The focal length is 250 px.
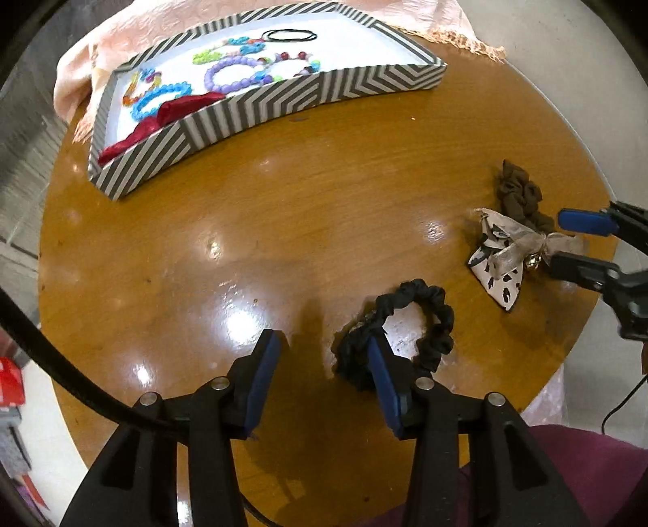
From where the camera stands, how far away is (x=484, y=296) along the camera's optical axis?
0.140 meters

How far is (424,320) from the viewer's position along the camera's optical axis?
0.133m

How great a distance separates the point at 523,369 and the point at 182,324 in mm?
230

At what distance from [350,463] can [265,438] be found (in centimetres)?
5.0

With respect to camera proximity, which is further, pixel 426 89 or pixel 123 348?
pixel 426 89

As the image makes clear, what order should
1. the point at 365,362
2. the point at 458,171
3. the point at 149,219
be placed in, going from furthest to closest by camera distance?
the point at 458,171 → the point at 149,219 → the point at 365,362

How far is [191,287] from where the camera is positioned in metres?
0.130

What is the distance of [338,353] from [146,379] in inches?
4.67

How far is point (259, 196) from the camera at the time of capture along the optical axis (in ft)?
0.482

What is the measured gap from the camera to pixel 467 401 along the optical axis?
69 mm

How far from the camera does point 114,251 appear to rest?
0.430 feet

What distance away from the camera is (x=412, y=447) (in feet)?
0.372

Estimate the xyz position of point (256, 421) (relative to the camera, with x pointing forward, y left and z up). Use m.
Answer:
(0.072, 0.023, -0.051)

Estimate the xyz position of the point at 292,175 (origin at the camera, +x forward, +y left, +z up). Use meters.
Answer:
(0.152, 0.021, 0.063)

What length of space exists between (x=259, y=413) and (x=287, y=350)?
0.050m

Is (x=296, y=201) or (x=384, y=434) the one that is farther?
(x=296, y=201)

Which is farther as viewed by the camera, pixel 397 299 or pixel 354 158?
pixel 354 158

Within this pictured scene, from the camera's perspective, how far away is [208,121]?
0.429 ft

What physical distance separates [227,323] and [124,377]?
0.088m

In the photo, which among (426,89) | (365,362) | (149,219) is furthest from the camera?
(426,89)

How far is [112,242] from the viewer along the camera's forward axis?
0.132 meters

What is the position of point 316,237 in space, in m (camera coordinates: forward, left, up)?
(0.142, 0.005, 0.020)

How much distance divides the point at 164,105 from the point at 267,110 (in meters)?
0.075
